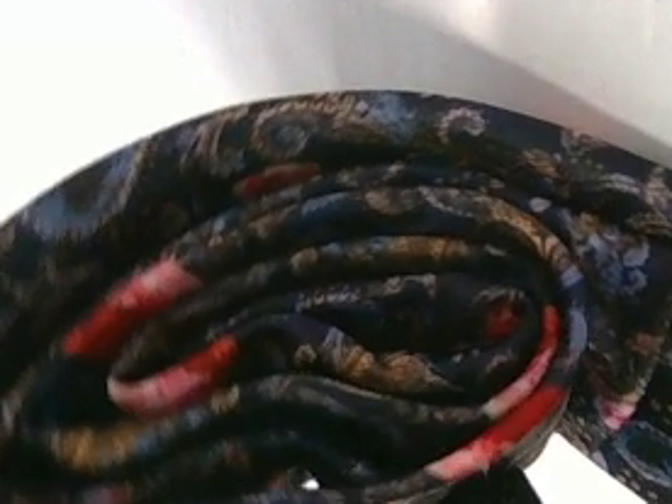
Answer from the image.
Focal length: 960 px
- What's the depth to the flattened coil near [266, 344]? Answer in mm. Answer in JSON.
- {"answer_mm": 144}
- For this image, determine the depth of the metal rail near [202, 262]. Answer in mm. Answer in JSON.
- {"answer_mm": null}
